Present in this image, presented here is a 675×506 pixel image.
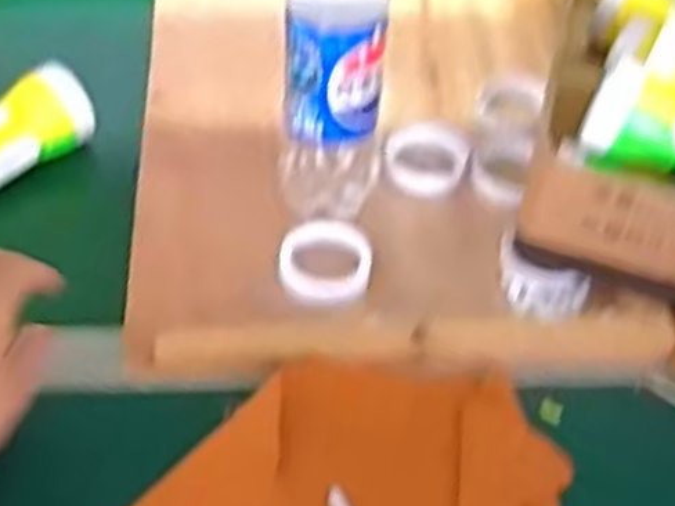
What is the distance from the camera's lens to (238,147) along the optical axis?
0.666 metres

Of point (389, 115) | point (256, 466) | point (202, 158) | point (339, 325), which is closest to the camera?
point (256, 466)

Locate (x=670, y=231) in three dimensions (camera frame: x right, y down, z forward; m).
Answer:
(0.172, -0.011, 0.538)

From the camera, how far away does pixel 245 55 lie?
2.515 ft

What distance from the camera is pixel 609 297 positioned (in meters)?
0.595

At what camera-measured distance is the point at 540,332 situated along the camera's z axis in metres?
0.591

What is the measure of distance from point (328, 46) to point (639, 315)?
23.1 centimetres

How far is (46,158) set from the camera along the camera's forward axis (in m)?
0.679

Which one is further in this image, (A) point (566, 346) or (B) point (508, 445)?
(A) point (566, 346)

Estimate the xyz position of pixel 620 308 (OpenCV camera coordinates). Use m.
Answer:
(0.161, 0.032, 0.590)

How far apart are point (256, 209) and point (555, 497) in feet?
0.830

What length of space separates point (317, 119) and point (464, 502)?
0.752 ft

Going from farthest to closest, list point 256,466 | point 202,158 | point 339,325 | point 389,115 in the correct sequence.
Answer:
point 389,115
point 202,158
point 339,325
point 256,466

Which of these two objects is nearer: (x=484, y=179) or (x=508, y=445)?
(x=508, y=445)

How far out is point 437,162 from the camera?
686 mm

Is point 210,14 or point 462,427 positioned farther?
point 210,14

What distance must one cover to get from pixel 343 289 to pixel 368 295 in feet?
0.051

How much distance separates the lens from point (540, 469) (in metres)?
0.520

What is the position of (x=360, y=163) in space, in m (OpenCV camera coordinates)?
(0.015, -0.057, 0.665)

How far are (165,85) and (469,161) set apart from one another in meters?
0.225

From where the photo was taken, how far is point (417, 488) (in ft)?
1.666

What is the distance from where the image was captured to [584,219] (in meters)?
0.552

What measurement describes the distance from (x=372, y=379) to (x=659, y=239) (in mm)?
167
